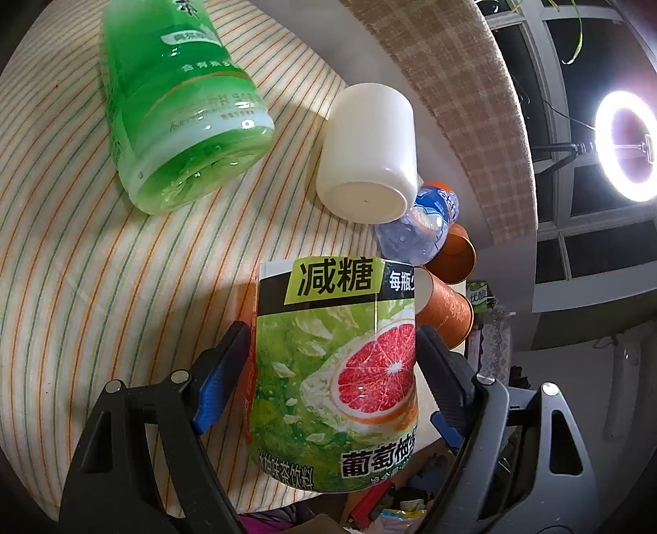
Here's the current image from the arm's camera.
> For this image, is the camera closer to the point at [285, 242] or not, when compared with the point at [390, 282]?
No
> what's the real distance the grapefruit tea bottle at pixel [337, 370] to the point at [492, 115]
14.9 in
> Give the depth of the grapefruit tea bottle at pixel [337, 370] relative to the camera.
3.1 in
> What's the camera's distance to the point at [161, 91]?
2.1 in
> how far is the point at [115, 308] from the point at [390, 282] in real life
4.7 in
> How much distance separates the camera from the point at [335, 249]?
7.7 in
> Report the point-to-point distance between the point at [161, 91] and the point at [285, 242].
4.6 in
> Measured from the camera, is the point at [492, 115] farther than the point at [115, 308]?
Yes
